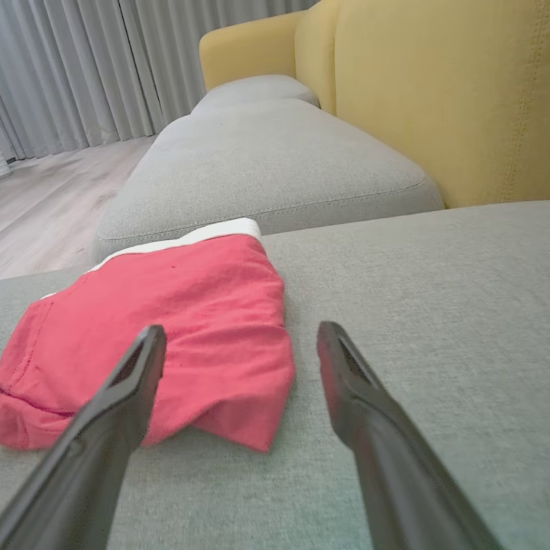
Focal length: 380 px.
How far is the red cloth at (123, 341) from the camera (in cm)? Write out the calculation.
True span ~ 16.4 cm
Opposite edges: (10, 340), (290, 343)
Span in the image = sqrt((290 - 10)**2 + (343 - 340)**2) = 280 px
Depth = focal length * true span / span in the image = 380 * 16.4 / 280 = 22.3 cm
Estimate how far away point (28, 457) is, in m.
0.19
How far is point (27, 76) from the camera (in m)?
3.16
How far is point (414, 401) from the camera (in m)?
0.18
